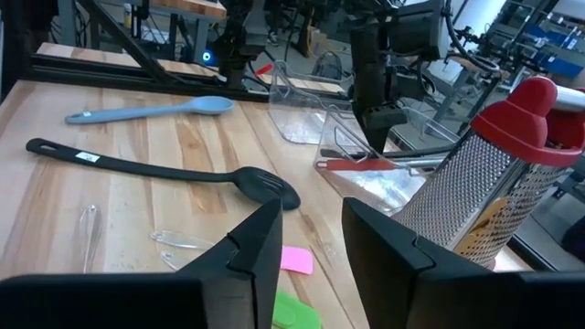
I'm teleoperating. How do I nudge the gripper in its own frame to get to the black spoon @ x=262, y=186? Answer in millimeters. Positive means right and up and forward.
-50, -116, 271
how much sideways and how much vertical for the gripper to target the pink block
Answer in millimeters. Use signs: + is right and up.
-6, -170
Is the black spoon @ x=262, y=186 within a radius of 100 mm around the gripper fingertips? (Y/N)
N
